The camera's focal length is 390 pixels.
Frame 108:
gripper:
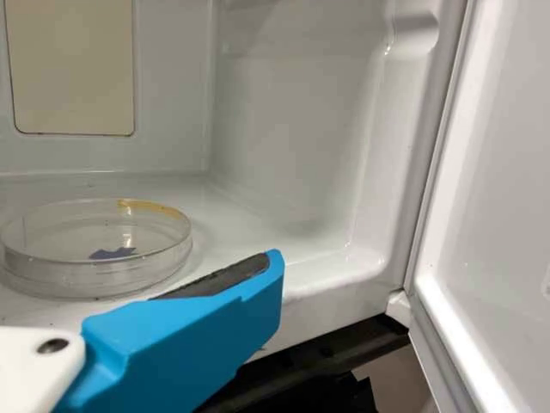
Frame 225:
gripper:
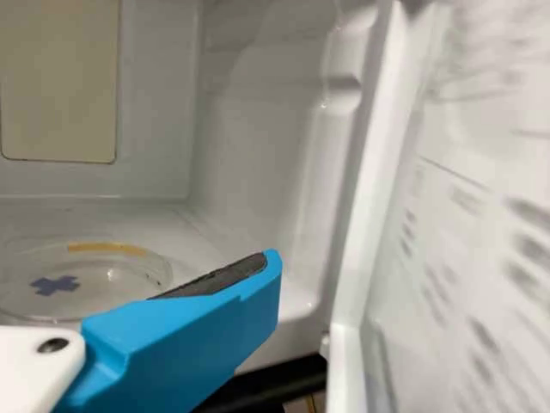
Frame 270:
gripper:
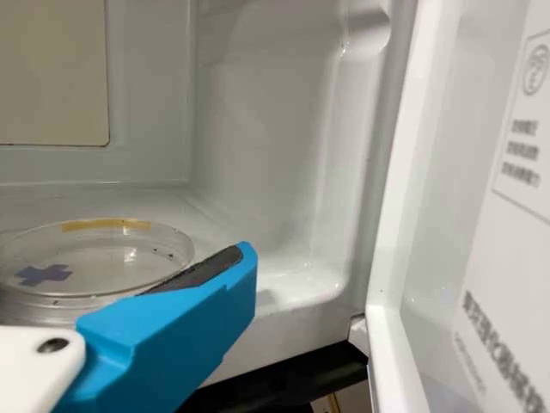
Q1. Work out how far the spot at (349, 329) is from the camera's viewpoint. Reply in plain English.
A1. In camera coordinates, the spot at (349, 329) has a depth of 8.9 in.

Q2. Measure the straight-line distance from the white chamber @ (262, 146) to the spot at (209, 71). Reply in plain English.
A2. In the real scene, the white chamber @ (262, 146) and the spot at (209, 71) are separated by 4.6 in, point to point.

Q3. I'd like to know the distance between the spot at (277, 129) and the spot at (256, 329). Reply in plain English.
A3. The vector from the spot at (277, 129) to the spot at (256, 329) has a length of 5.3 in.

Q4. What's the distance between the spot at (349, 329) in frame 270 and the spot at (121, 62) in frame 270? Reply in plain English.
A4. The segment joining the spot at (349, 329) in frame 270 and the spot at (121, 62) in frame 270 has a length of 11.9 in.

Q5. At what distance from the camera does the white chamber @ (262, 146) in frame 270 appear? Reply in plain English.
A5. Relative to the camera, the white chamber @ (262, 146) in frame 270 sits at a depth of 11.2 in.

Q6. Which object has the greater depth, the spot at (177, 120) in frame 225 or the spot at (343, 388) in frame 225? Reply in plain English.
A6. Of the spot at (177, 120) in frame 225 and the spot at (343, 388) in frame 225, the camera is farther from the spot at (177, 120) in frame 225.

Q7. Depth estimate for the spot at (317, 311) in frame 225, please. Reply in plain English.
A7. The z-distance from the camera to the spot at (317, 311) in frame 225 is 9.8 in.

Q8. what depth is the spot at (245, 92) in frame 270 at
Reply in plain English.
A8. Measured from the camera, the spot at (245, 92) in frame 270 is 11.8 in away.

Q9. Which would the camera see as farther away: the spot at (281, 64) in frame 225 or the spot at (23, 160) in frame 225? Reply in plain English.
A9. From the camera's viewpoint, the farther of the spot at (281, 64) in frame 225 and the spot at (23, 160) in frame 225 is the spot at (23, 160) in frame 225.

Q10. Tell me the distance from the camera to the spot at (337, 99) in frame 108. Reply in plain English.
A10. The spot at (337, 99) in frame 108 lies at roughly 10.2 in from the camera.

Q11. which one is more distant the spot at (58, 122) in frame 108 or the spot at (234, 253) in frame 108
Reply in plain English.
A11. Between the spot at (58, 122) in frame 108 and the spot at (234, 253) in frame 108, the one lying at greater depth is the spot at (58, 122) in frame 108.

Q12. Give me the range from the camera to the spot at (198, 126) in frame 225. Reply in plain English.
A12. Measured from the camera, the spot at (198, 126) in frame 225 is 16.4 in away.

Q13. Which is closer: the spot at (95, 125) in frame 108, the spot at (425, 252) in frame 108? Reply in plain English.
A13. Of the spot at (425, 252) in frame 108 and the spot at (95, 125) in frame 108, the one nearer the lens is the spot at (425, 252) in frame 108.

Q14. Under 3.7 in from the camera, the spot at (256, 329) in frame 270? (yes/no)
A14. No

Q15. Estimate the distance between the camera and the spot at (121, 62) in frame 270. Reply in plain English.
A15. The camera is separated from the spot at (121, 62) in frame 270 by 14.0 in.

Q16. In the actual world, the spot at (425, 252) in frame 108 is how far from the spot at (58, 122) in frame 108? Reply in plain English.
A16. Straight-line distance, the spot at (425, 252) in frame 108 to the spot at (58, 122) in frame 108: 12.6 in.

